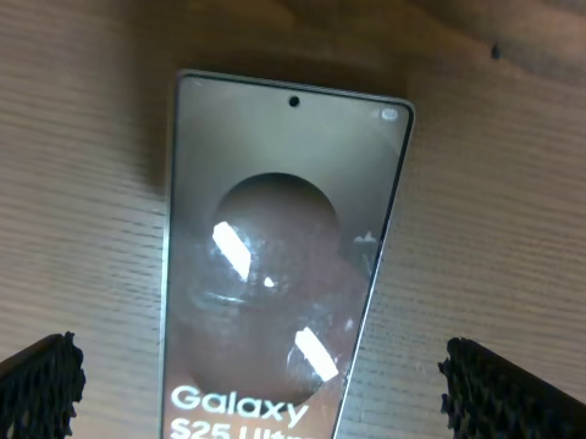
distance from camera to the phone at x=288, y=150? Use a full sentence.
The phone at x=288, y=150 lies at roughly 12.9 cm from the camera.
how far to strafe and how far to raise or lower to aim at the phone at x=288, y=150
Use a full sentence.
In the wrist camera view, aligning the jaws with the phone at x=288, y=150 takes a move of 0.6 cm right and 3.6 cm up.
